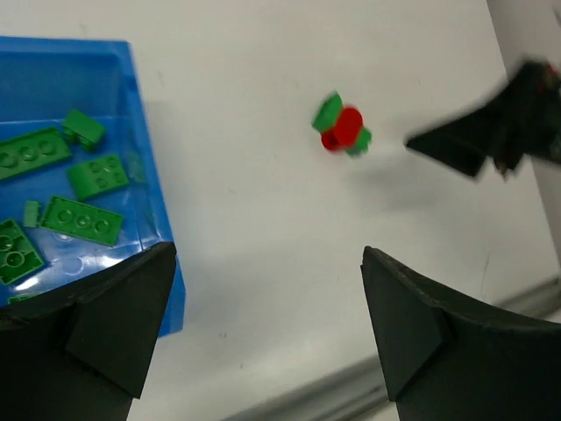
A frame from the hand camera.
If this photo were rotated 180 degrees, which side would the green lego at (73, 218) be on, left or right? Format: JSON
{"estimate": "right"}
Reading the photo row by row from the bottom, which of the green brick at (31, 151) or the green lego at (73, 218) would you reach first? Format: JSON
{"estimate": "the green lego"}
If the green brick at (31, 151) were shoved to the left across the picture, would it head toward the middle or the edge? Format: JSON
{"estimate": "the edge"}
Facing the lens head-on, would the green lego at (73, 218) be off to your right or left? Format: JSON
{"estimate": "right"}
